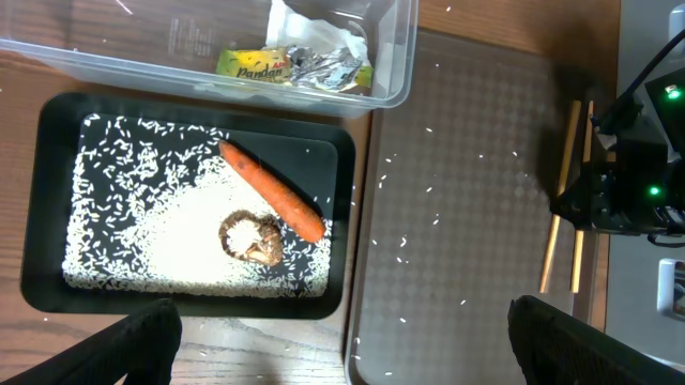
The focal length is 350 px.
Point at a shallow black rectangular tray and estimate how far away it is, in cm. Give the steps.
Position in the image: (50, 295)
Opposite edges: (30, 199), (347, 229)
Apparent span = √((347 − 30)² + (229 − 199)²) = 318 px
Real span ≈ 28.9 cm
Depth = focal length × real span ÷ apparent span = 350 × 28.9 ÷ 318 = 31.8 cm
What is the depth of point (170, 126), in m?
0.341
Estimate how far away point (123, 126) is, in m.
0.333
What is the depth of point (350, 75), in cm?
27.2
